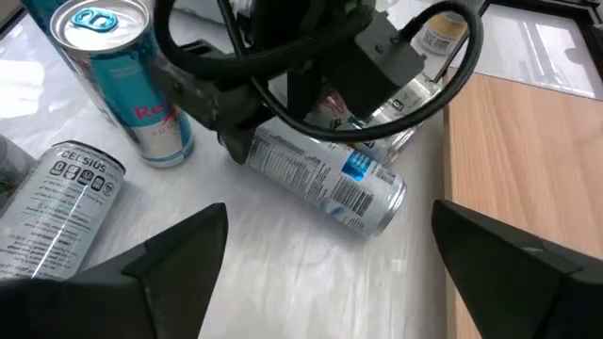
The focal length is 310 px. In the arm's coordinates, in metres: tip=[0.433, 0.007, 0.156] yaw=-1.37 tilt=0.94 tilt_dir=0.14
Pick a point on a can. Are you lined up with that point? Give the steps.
Can: pixel (101, 27)
Where the gripper would land if it went straight down: (296, 299)
Gap right in the picture ≈ -0.124 m
Gap up in the picture ≈ 0.117 m
Picture right, in the arm's axes = (cos(yaw), sin(yaw)) = (cos(-1.37), sin(-1.37)) = (0.199, -0.980)
Picture up, in the arm's axes = (-sin(yaw), cos(yaw)) = (0.980, 0.199)
Move = gap right · picture right + gap up · picture up = -0.124 · (0.199, -0.980) + 0.117 · (0.980, 0.199) = (0.090, 0.145) m
Goal = tip + move = (0.433, 0.007) + (0.090, 0.145) = (0.523, 0.152) m
Distance to move = √(0.090² + 0.145²) = 0.171 m
Lined up (within 0.02 m)? 0.171 ≥ 0.02, so no
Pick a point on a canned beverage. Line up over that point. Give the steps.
Canned beverage: pixel (53, 213)
Where the gripper would land if it went straight down: (296, 299)
Gap right in the picture ≈ -0.165 m
Gap up in the picture ≈ 0.039 m
Picture right, in the arm's axes = (cos(yaw), sin(yaw)) = (cos(-1.37), sin(-1.37)) = (0.199, -0.980)
Picture up, in the arm's axes = (-sin(yaw), cos(yaw)) = (0.980, 0.199)
Move = gap right · picture right + gap up · picture up = -0.165 · (0.199, -0.980) + 0.039 · (0.980, 0.199) = (0.005, 0.169) m
Goal = tip + move = (0.433, 0.007) + (0.005, 0.169) = (0.438, 0.176) m
Distance to move = √(0.005² + 0.169²) = 0.169 m
Already lined up (within 0.02 m)? 0.169 ≥ 0.02, so no
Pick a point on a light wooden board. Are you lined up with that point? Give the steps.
Light wooden board: pixel (524, 130)
Where the gripper would land if it went straight down: (296, 299)
Gap right in the picture ≈ 0.209 m
Gap up in the picture ≈ 0.143 m
Picture right, in the arm's axes = (cos(yaw), sin(yaw)) = (cos(-1.37), sin(-1.37)) = (0.199, -0.980)
Picture up, in the arm's axes = (-sin(yaw), cos(yaw)) = (0.980, 0.199)
Move = gap right · picture right + gap up · picture up = 0.209 · (0.199, -0.980) + 0.143 · (0.980, 0.199) = (0.182, -0.176) m
Goal = tip + move = (0.433, 0.007) + (0.182, -0.176) = (0.615, -0.169) m
Distance to move = √(0.182² + (-0.176)²) = 0.253 m
Lined up (within 0.02 m)? 0.253 ≥ 0.02, so no
